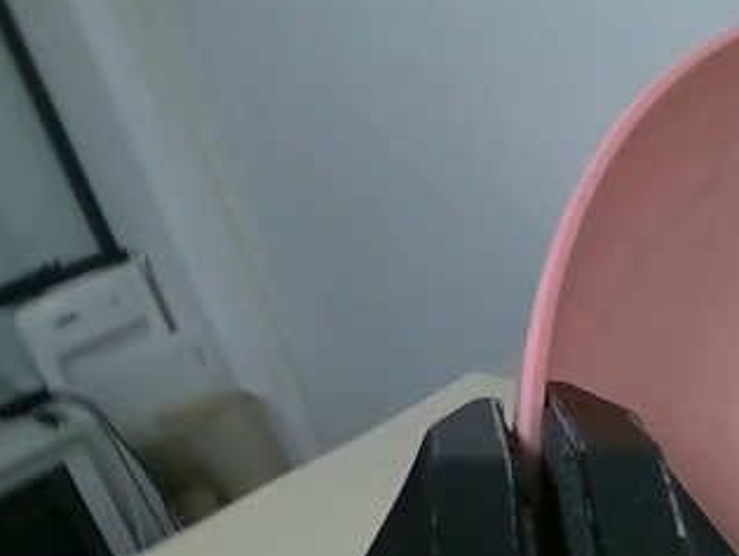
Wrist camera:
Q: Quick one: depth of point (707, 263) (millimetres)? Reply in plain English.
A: The camera sees point (707, 263) at a depth of 128mm.
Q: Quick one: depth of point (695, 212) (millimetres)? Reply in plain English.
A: The camera sees point (695, 212) at a depth of 126mm.
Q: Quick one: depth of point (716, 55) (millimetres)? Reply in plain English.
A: The camera sees point (716, 55) at a depth of 120mm.
